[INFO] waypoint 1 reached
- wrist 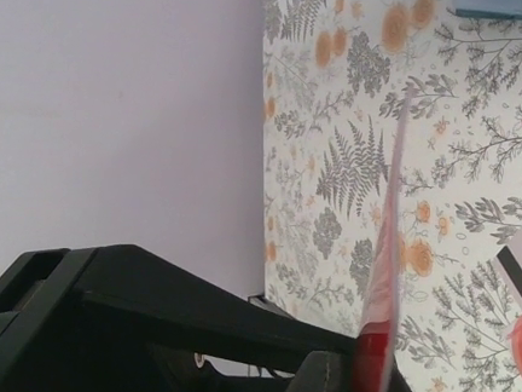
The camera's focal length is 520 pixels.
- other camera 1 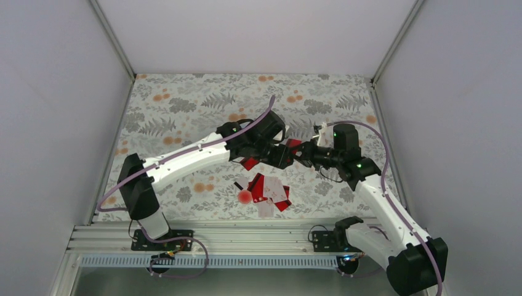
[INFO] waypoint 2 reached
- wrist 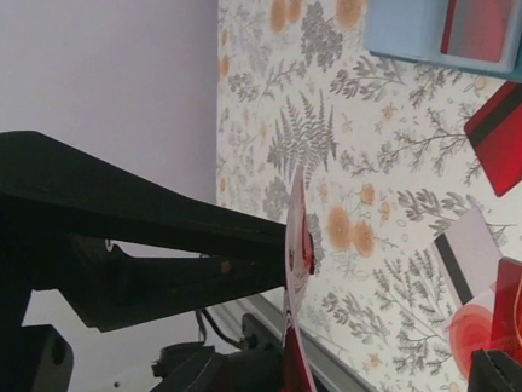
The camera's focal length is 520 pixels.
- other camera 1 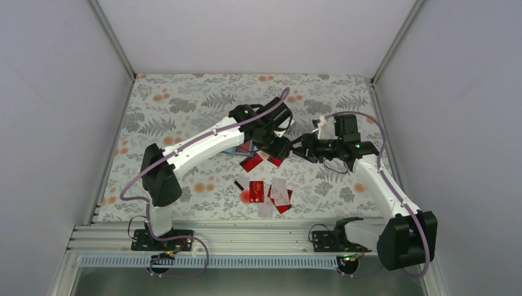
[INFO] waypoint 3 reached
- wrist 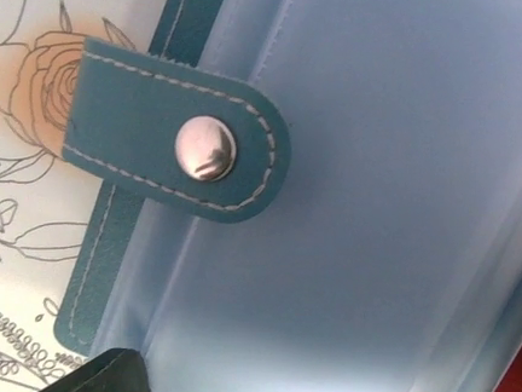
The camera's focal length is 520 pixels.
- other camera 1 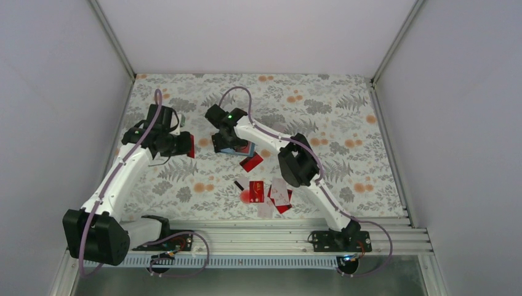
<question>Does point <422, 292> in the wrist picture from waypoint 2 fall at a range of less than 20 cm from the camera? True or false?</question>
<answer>false</answer>
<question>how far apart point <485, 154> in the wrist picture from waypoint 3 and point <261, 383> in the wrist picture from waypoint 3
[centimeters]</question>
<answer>approx. 5.7 cm</answer>
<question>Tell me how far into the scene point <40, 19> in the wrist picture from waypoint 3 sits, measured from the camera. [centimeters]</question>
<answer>approx. 10.9 cm</answer>
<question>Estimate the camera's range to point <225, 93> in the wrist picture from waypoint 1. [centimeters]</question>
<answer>approx. 81.2 cm</answer>
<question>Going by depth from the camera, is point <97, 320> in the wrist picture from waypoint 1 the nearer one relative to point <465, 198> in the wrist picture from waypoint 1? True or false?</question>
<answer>true</answer>
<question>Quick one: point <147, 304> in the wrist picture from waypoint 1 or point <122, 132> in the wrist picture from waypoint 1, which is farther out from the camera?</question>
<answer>point <122, 132> in the wrist picture from waypoint 1</answer>
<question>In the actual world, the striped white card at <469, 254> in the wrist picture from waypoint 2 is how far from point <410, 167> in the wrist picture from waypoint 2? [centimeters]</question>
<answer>approx. 8.2 cm</answer>
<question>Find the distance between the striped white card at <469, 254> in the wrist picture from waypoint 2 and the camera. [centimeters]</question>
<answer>approx. 31.6 cm</answer>
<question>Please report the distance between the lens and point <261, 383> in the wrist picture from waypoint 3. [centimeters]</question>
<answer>approx. 9.6 cm</answer>
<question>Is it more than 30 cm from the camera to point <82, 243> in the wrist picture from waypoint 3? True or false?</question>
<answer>false</answer>
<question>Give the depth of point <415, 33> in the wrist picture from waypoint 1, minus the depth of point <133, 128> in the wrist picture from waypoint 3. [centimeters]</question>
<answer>32.6 cm</answer>
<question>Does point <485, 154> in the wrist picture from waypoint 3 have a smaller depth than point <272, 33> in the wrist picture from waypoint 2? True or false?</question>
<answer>true</answer>
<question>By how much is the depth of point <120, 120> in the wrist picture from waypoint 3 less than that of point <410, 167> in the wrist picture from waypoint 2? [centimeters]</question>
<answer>28.3 cm</answer>
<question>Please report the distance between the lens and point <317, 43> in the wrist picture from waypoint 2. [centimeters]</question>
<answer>approx. 48.8 cm</answer>
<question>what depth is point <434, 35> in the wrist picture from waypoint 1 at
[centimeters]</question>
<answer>approx. 38.9 cm</answer>
